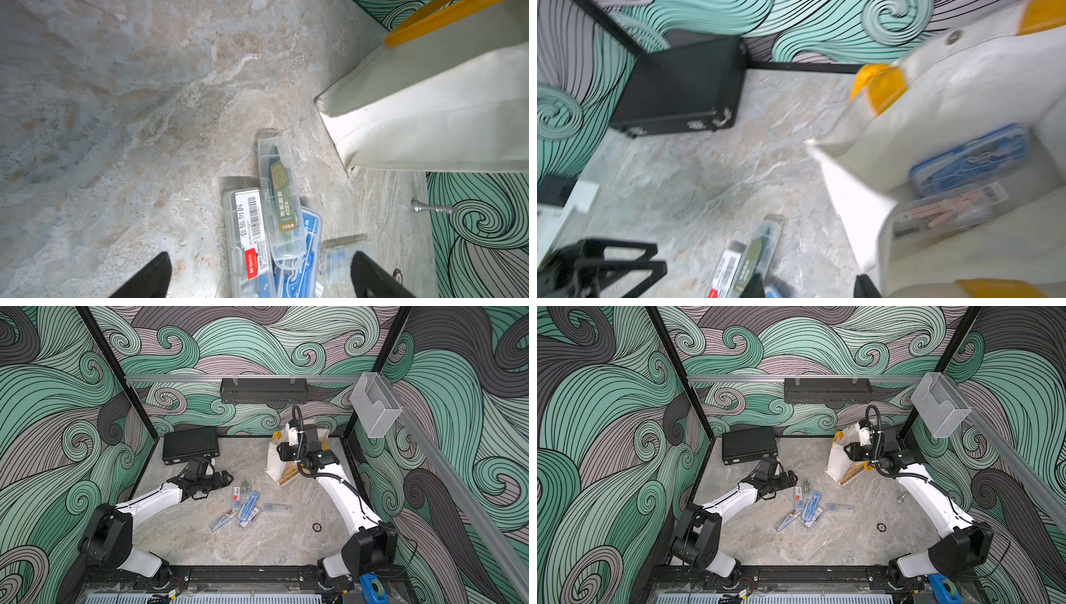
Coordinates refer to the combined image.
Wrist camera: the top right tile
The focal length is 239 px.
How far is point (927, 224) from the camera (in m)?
0.33
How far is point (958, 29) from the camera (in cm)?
19.8
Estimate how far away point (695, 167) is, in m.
0.49
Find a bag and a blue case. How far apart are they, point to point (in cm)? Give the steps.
Bag: pixel (974, 89), depth ≈ 24.2 cm
Blue case: pixel (969, 158), depth ≈ 31.0 cm
Offset in the image plane ≈ 8.0 cm
Depth offset = 31.0 - 24.2 = 6.8 cm
Distance = √(offset in the image plane² + depth offset²) = √(8.0² + 6.8²) = 10.5 cm
